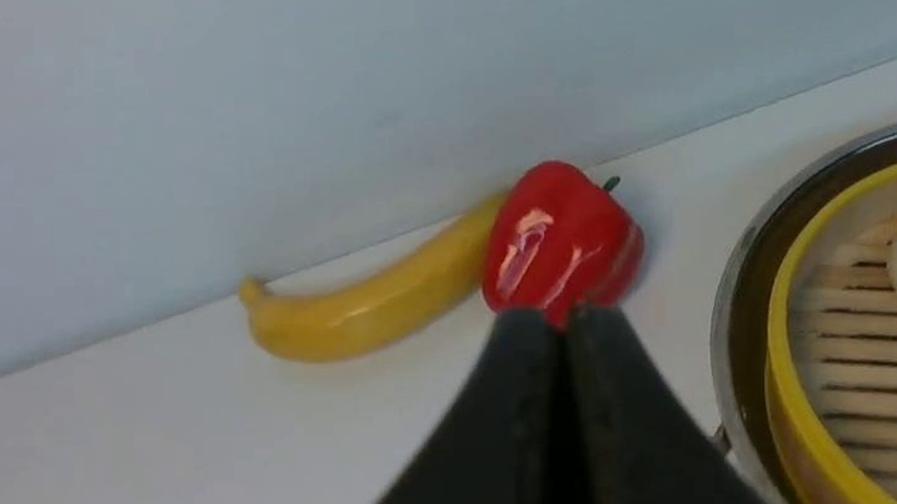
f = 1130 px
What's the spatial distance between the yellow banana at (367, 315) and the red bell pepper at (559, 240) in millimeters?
Approximately 116 mm.
